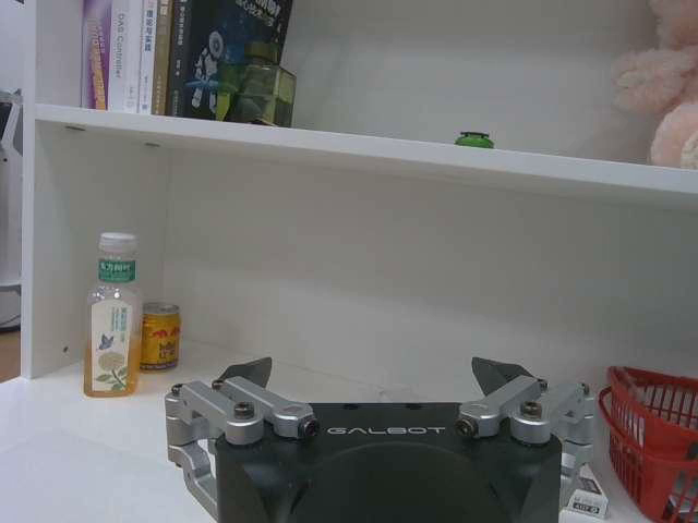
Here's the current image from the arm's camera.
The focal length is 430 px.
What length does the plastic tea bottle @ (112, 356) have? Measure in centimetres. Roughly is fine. 20
